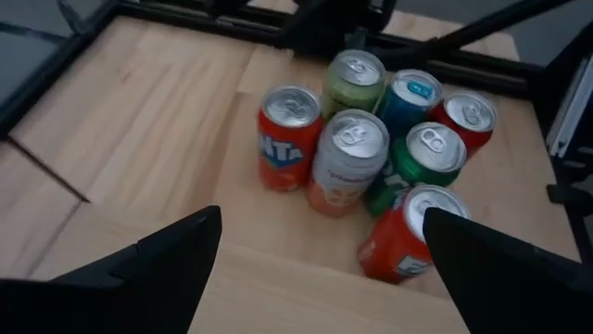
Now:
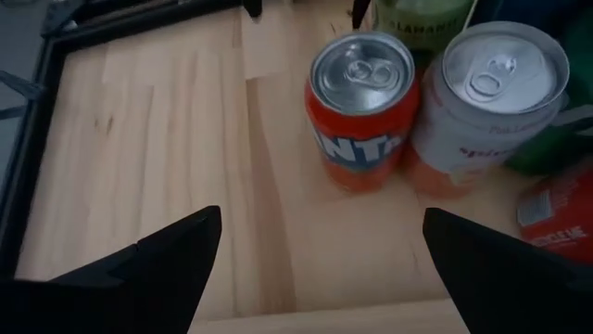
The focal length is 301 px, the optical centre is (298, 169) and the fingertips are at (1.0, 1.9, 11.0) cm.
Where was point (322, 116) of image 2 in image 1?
[262, 119]
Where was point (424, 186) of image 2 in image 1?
[313, 201]
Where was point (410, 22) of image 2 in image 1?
[337, 97]
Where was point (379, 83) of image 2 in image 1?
[298, 114]
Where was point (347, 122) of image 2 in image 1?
[274, 126]
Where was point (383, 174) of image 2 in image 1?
[289, 179]
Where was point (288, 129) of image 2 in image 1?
[248, 132]
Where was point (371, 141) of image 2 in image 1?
[283, 144]
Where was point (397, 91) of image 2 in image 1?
[305, 122]
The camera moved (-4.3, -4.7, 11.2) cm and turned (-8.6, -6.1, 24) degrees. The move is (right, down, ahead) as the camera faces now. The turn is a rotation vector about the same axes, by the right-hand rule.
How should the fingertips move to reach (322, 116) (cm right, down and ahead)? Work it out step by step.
Match in image 1: (262, 119)
Lens distortion: small
With the camera's turn undone = (262, 119) rotated by (8.6, 6.1, -24) degrees = (266, 86)
Shift in x = 266 - 322 = -56 px
Pixels from centre = 266 - 298 = -32 px
Depth = (focal length × move right - pixels from centre × move ahead) / shift = (301 × (-4.3) - (-32) × 11.2) / (-56) = (-1294.3 - (-358.4)) / (-56) = -935.9 / (-56) = 16.7 cm
Right of the camera = (x - centre x) × depth / focal length = (322 - 298) × 16.7 / 301 = 1.3 cm
Down from the camera = (y - centre y) × depth / focal length = (116 - 169) × 16.7 / 301 = -2.9 cm
From the fingertips = (right, down, depth) - fingertips = (1.3, -2.9, 16.7) - (1.0, 1.9, 11.0) = (0.3, -4.8, 5.7) cm
Is that point where the fingertips would close? no
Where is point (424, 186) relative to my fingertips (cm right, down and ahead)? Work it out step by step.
Match in image 1: (313, 201)
Lens distortion: small
With the camera's turn undone = (313, 201) rotated by (8.6, 6.1, -24) degrees = (347, 141)
Shift in x = 347 - 424 = -77 px
Pixels from centre = 347 - 298 = 49 px
Depth = (focal length × move right - pixels from centre × move ahead) / shift = (301 × (-4.3) - 49 × 11.2) / (-77) = (-1294.3 - 548.8) / (-77) = -1843.1 / (-77) = 23.9 cm
Right of the camera = (x - centre x) × depth / focal length = (424 - 298) × 23.9 / 301 = 10.0 cm
Down from the camera = (y - centre y) × depth / focal length = (186 - 169) × 23.9 / 301 = 1.3 cm
From the fingertips = (right, down, depth) - fingertips = (10.0, 1.3, 23.9) - (1.0, 1.9, 11.0) = (9.0, -0.6, 12.9) cm
Is that point where the fingertips would close? no
